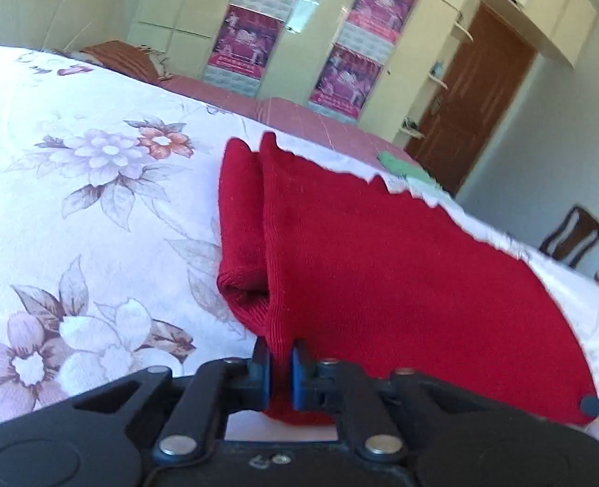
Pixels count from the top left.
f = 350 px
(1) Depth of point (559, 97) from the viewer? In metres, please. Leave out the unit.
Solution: 2.24
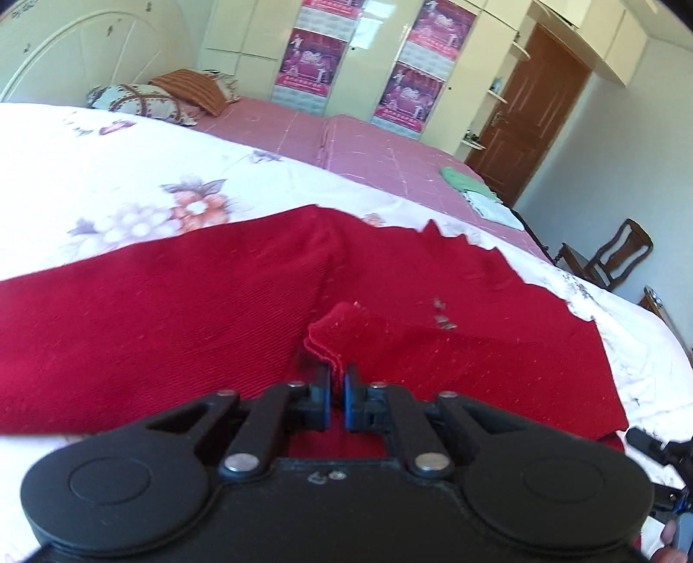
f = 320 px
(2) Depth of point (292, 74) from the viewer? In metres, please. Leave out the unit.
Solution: 1.75
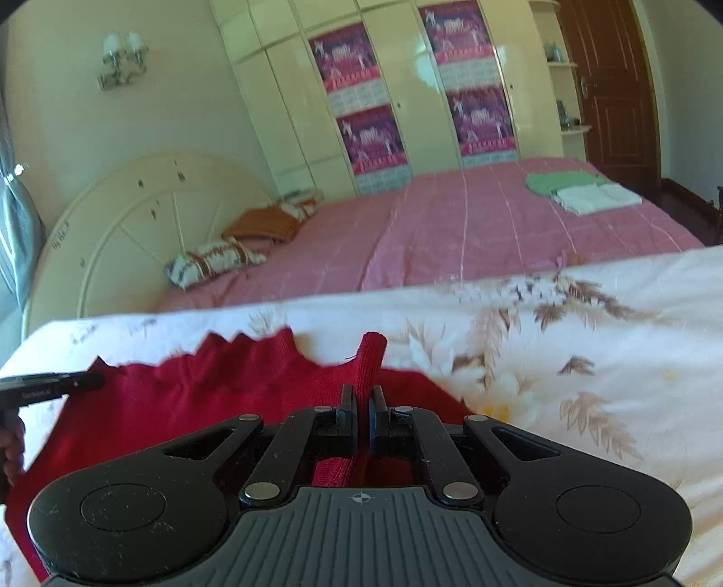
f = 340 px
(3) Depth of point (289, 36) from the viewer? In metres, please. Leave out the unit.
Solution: 1.58
